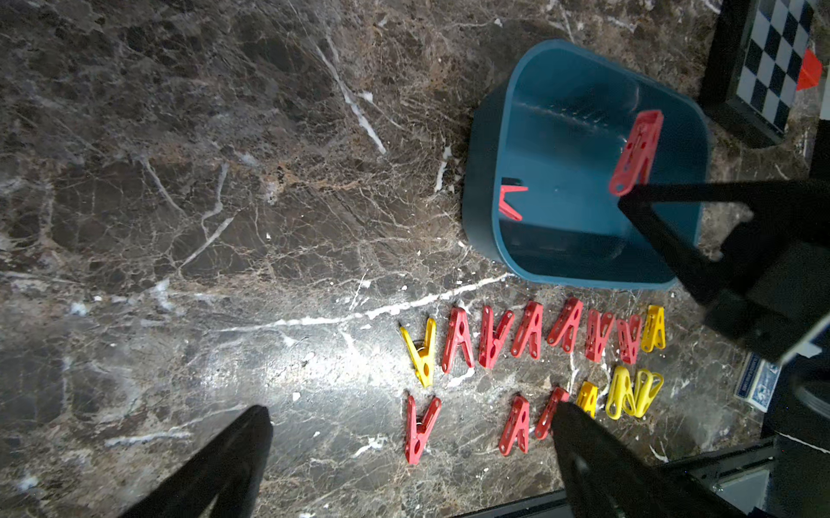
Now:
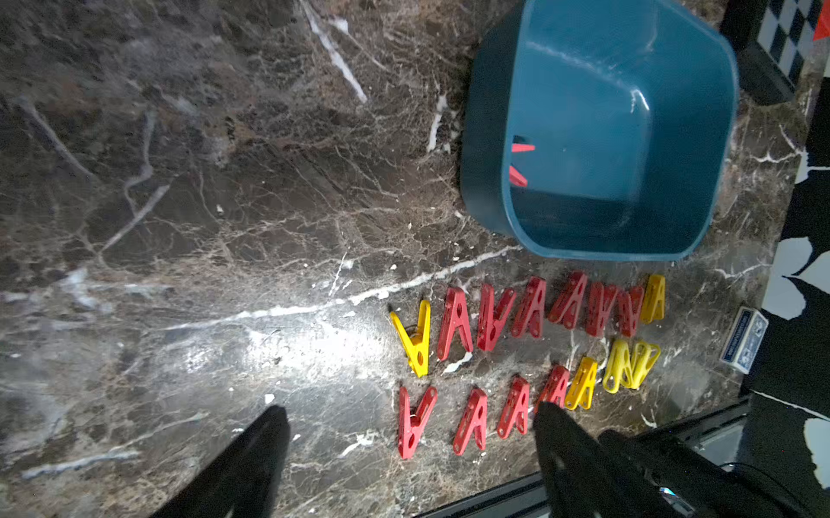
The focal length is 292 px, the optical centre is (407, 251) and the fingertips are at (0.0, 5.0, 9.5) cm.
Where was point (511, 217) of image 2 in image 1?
[500, 247]
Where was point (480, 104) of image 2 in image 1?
[478, 153]
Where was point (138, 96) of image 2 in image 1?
[218, 153]
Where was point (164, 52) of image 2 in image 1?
[238, 121]
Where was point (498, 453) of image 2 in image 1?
[500, 471]
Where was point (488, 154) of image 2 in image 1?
[484, 193]
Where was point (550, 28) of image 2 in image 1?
[538, 92]
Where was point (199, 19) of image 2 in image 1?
[264, 97]
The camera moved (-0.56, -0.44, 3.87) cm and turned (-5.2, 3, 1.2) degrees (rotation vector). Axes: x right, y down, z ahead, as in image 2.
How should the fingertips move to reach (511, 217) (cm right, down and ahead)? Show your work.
Match in image 1: (500, 247)
Lens distortion: small
With the camera's turn undone = (500, 247) rotated by (5.2, -3, -1.2) degrees = (484, 219)
Shift in x = 484 - 511 = -27 px
Pixels from centre = 484 - 407 = 77 px
Depth = (focal length * move right - pixels from centre * move ahead) / shift = (292 * (-0.56) - 77 * 3.87) / (-27) = (-163.52 - 297.99) / (-27) = -461.51 / (-27) = 17.1 cm
Right of the camera = (x - centre x) * depth / focal length = (511 - 407) * 17.1 / 292 = 6.1 cm
Down from the camera = (y - centre y) * depth / focal length = (217 - 251) * 17.1 / 292 = -2.0 cm
Offset = (right, down, depth) - fingertips = (6.1, -2.0, 17.1) - (0.0, 5.0, 9.5) = (6.1, -7.0, 7.6) cm
Between the fingers? no
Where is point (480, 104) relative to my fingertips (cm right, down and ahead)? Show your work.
Match in image 1: (478, 153)
Lens distortion: small, but non-square pixels can throw off triangulation
Estimated depth: about 18.9 cm
Right of the camera: about 4.7 cm
Down from the camera: about -9.0 cm
Offset = (right, down, depth) - fingertips = (4.7, -9.0, 18.9) - (0.0, 5.0, 9.5) = (4.7, -14.0, 9.4) cm
Between the fingers? no
